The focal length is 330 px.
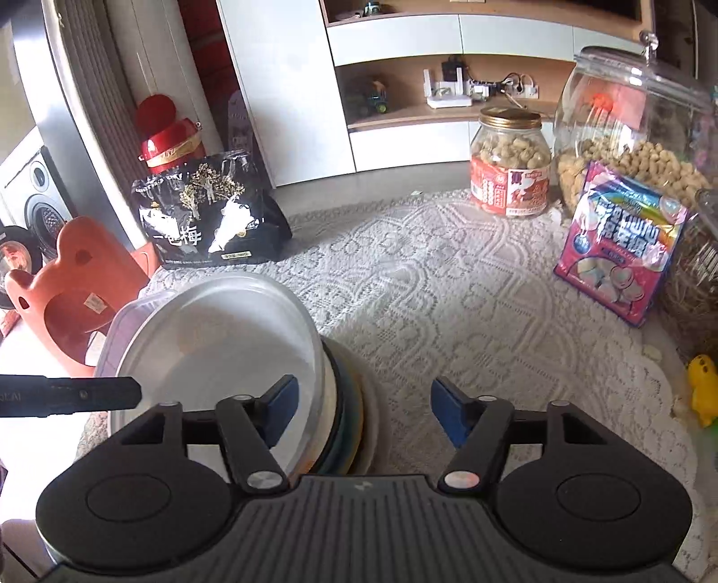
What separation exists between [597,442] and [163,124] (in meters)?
1.66

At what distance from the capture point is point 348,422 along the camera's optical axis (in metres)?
0.19

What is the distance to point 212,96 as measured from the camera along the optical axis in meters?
1.41

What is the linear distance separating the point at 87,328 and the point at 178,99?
1.18 metres

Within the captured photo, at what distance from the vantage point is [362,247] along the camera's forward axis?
440 millimetres

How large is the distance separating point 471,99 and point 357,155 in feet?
2.28

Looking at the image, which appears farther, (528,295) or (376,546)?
(528,295)

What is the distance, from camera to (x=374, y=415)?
20.4 cm

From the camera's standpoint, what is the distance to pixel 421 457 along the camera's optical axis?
0.24m

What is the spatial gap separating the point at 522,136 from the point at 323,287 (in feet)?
1.08

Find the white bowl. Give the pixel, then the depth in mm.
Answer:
[225, 341], 182 mm

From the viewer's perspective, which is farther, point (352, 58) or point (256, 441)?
point (352, 58)

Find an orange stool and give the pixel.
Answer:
(67, 292)

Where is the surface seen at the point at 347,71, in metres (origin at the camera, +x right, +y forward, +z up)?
(-0.081, 1.394, 1.160)

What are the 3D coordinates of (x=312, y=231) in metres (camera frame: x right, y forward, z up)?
(-0.077, 0.492, 0.107)

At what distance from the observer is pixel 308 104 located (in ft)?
4.42

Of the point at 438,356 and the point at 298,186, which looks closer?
the point at 438,356

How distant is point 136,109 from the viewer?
1.12 metres

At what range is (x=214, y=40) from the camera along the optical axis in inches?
46.11
